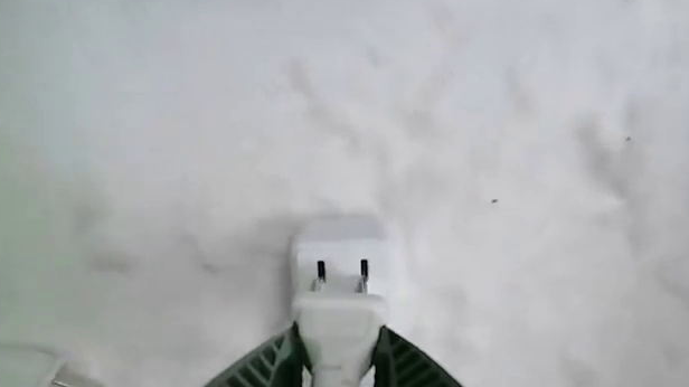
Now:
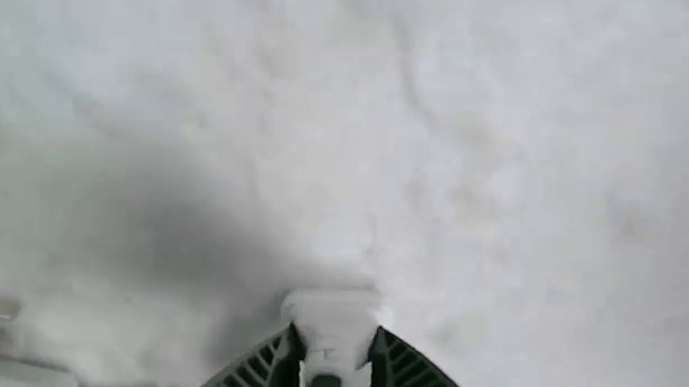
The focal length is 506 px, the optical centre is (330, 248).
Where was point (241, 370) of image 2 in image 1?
on the gripper
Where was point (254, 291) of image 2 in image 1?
hidden
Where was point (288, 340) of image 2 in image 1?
on the gripper
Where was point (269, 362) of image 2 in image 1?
on the gripper
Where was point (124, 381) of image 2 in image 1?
out of view
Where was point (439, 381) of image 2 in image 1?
on the gripper
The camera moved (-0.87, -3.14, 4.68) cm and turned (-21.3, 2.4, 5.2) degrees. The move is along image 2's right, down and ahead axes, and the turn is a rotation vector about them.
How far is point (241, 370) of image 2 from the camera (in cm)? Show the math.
In image 1: it moves with the camera, so can't triangulate
Depth: about 11.0 cm
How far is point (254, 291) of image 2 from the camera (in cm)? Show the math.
In image 1: hidden, so can't triangulate
Depth: about 14.2 cm
